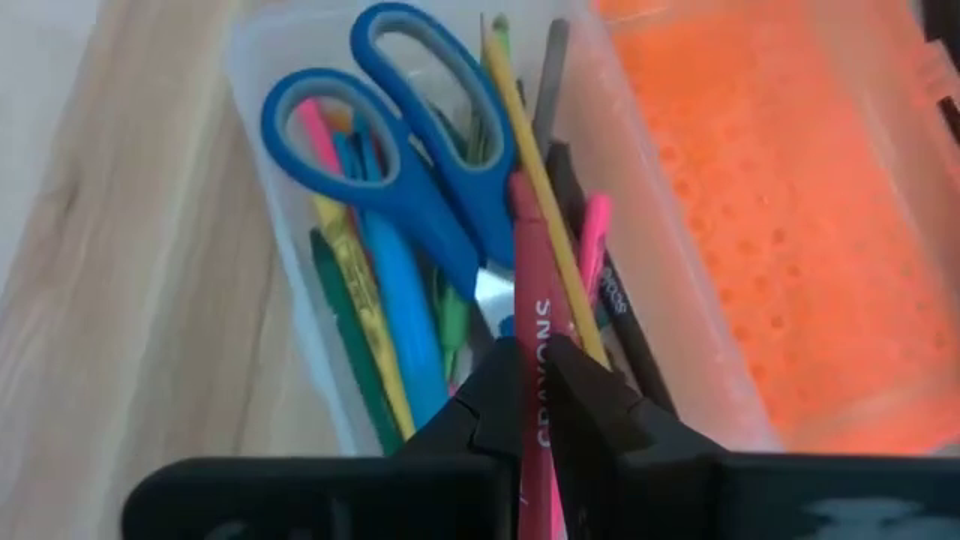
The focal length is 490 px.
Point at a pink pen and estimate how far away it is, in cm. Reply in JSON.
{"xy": [597, 204], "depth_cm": 18.0}
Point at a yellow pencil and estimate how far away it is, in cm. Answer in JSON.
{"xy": [498, 65], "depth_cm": 17.9}
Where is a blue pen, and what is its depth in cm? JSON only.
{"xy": [395, 263], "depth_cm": 15.9}
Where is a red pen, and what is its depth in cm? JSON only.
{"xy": [542, 309], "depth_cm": 10.2}
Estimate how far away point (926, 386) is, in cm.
22.0
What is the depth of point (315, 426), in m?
0.166
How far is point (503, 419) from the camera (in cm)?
6.8
